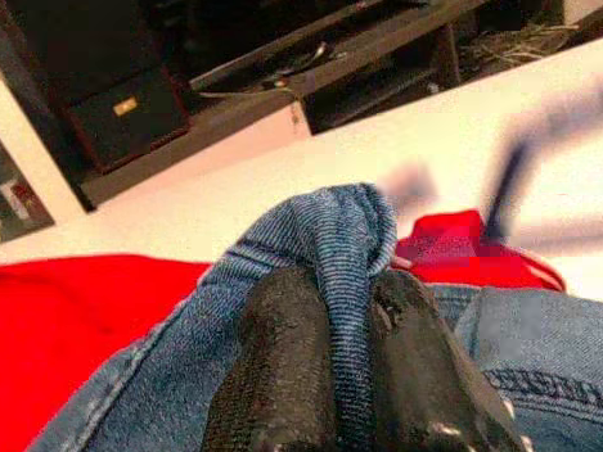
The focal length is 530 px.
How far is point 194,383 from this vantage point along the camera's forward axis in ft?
0.325

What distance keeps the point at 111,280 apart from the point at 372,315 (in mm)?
378

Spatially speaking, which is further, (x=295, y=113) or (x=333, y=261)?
(x=295, y=113)

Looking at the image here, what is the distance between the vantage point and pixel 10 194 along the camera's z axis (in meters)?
1.109

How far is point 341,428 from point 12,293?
44.9 centimetres

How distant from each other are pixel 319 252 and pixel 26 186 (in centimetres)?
117.8

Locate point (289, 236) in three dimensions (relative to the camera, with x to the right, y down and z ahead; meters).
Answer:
(-0.002, 0.002, 0.104)

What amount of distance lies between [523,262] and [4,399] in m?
0.315

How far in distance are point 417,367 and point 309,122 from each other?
1.365 metres

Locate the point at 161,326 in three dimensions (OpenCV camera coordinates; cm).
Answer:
(-2.8, 2.0, 10.5)

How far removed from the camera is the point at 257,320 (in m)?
0.077

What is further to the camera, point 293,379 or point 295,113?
point 295,113

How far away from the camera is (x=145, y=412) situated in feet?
0.318

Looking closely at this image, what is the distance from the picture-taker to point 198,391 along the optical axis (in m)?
0.098

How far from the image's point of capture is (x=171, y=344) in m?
0.103

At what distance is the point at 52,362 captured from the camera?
0.343 meters

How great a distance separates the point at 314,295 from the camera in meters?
0.086

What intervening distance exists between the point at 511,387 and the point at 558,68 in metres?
0.550

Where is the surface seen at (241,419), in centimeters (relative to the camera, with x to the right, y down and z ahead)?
(-0.7, 2.3, 6.1)

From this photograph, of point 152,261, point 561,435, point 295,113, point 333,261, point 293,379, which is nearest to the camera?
point 293,379

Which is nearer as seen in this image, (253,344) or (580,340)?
(253,344)

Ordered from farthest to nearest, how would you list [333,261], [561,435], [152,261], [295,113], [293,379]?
[295,113], [152,261], [561,435], [333,261], [293,379]

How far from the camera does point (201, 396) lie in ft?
0.320
